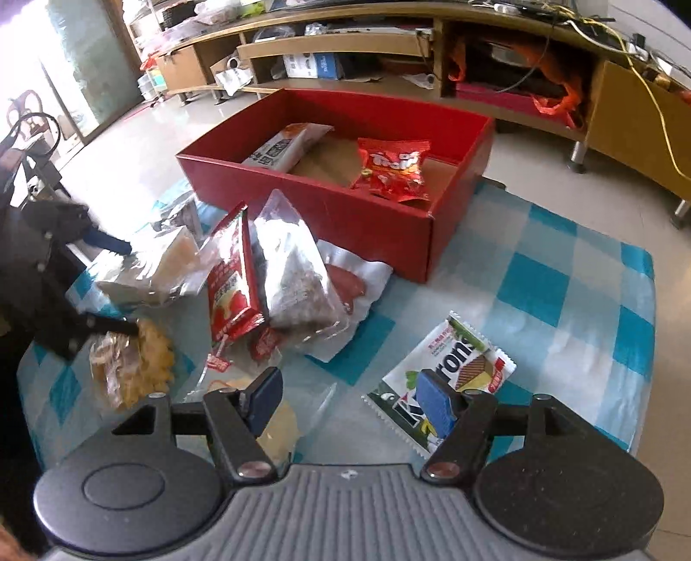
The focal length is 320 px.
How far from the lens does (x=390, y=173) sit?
29.4 cm

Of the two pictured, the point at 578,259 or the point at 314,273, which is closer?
the point at 314,273

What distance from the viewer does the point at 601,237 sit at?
9.83 inches

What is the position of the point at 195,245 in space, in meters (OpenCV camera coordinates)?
(-0.131, -0.047, 0.250)

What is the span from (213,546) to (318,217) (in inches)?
9.07

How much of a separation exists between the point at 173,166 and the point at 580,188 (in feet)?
4.337

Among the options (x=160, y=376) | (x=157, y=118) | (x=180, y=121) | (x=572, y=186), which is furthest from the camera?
(x=157, y=118)

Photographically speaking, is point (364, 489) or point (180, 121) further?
point (180, 121)

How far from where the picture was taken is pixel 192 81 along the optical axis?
1170 mm

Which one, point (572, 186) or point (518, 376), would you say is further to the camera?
point (572, 186)

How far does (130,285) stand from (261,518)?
24.4 centimetres

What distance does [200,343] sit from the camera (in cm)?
24.0

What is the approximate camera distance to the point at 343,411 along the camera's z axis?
0.201 m

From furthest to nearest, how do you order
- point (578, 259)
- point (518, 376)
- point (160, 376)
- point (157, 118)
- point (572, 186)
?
1. point (157, 118)
2. point (572, 186)
3. point (578, 259)
4. point (160, 376)
5. point (518, 376)

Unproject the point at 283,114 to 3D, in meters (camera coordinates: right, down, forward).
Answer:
(-0.089, -0.254, 0.384)

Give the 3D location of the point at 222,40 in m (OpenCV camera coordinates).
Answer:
(-0.577, -1.185, 1.026)

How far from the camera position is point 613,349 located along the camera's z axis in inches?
7.35

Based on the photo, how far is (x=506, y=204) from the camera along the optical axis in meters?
0.285

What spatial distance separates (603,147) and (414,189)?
0.641 meters

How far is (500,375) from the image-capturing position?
18.2 cm

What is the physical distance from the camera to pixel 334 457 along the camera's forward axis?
186 millimetres

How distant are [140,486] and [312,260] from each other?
0.176 metres

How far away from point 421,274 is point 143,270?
219mm
